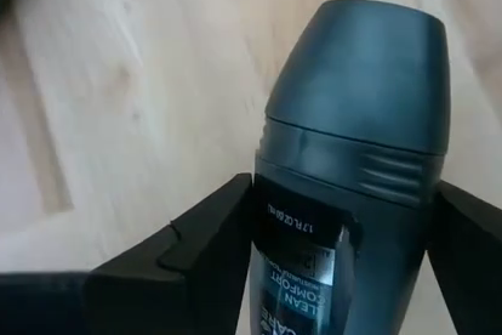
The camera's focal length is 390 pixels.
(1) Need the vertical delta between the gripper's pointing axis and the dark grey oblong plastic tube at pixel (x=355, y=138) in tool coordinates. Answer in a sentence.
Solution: In gripper coordinates, the vertical delta from the gripper's pointing axis to the dark grey oblong plastic tube at pixel (x=355, y=138) is 2.4 centimetres up.
